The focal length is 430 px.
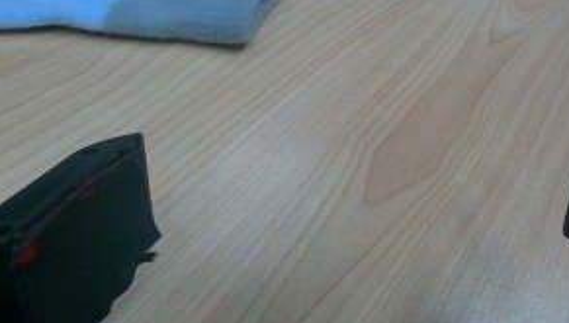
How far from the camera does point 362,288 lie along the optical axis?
12.6 cm

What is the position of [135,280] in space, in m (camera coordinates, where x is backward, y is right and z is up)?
(-0.126, -0.042, -0.034)

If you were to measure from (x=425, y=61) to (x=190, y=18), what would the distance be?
11.1 cm

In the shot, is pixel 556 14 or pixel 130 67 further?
pixel 556 14

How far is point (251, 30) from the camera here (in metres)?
0.195

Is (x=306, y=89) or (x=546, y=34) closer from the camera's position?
(x=306, y=89)

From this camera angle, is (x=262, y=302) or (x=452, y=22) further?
(x=452, y=22)

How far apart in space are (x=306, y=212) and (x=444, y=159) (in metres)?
0.060

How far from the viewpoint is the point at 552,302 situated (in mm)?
124

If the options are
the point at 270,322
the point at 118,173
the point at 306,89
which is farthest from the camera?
the point at 306,89

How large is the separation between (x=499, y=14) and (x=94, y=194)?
0.779ft

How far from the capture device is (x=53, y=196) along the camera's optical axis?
69 mm

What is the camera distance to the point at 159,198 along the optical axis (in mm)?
143

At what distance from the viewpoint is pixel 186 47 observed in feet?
0.644

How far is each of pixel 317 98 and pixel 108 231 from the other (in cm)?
11.5

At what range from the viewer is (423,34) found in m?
0.213

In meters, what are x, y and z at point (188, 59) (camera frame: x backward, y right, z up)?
(-0.191, -0.042, 0.045)

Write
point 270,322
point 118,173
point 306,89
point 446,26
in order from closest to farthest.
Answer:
point 118,173 → point 270,322 → point 306,89 → point 446,26

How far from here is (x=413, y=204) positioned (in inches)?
5.72

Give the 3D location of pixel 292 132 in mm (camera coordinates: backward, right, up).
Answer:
(-165, 3, 12)

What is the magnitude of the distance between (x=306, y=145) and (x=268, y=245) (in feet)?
0.143

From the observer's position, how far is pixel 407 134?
0.167 meters
